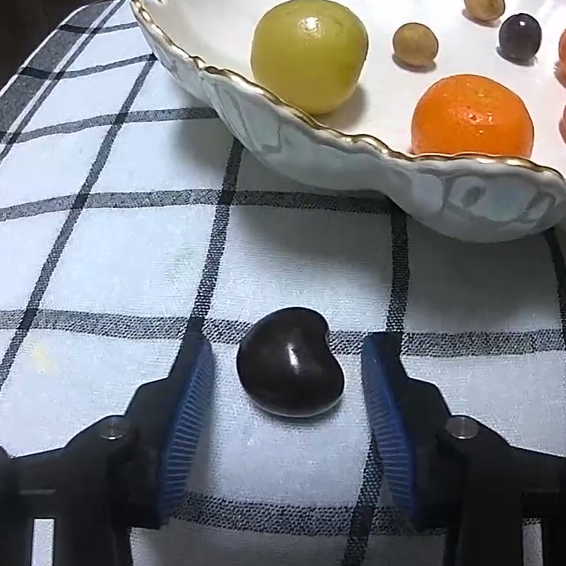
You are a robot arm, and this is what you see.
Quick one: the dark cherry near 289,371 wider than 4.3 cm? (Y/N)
N
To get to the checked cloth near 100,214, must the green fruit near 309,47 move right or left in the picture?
left
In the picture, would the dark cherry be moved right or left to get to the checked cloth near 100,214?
left
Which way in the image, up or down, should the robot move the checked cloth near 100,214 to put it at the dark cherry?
down
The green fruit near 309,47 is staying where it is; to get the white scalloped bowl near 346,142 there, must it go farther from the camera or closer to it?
farther
